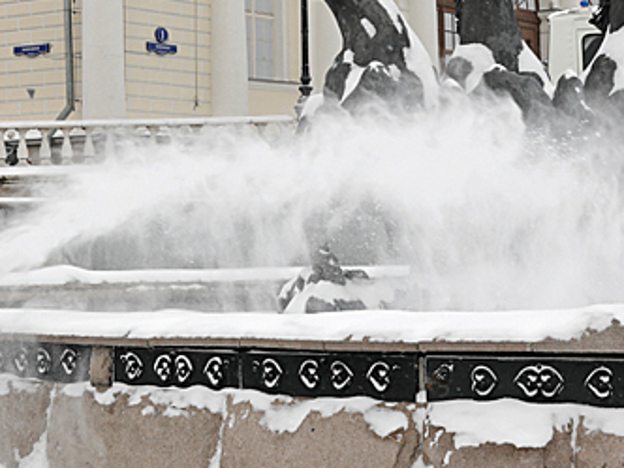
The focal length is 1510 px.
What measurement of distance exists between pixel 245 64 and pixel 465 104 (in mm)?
18688

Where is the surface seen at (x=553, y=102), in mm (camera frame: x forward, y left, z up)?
(9882, -1561, 855)

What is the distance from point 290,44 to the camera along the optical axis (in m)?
30.7

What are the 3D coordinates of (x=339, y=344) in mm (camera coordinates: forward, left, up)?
(6142, -108, -445)

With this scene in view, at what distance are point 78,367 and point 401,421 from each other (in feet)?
5.39

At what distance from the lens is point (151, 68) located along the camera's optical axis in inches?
1057

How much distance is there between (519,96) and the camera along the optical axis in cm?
990

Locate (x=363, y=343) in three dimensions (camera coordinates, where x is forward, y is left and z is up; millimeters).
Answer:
(6097, -204, -434)

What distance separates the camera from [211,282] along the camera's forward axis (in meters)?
10.4

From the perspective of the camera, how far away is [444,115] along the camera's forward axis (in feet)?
31.8

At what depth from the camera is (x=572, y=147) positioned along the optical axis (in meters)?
9.47

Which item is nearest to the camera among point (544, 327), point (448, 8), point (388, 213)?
point (544, 327)

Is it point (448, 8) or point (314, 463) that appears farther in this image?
point (448, 8)

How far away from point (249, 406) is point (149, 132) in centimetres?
1742

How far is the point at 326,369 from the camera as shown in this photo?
20.4ft

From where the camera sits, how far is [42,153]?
71.9 ft

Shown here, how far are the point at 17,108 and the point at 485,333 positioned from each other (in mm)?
21587

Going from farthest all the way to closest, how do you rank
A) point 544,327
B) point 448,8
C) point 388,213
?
1. point 448,8
2. point 388,213
3. point 544,327

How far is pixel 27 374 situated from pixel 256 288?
3.66 metres

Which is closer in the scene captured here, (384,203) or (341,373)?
(341,373)

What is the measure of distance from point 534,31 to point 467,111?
94.3ft

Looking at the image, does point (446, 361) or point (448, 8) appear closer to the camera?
point (446, 361)

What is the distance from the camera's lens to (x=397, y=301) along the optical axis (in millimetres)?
8855
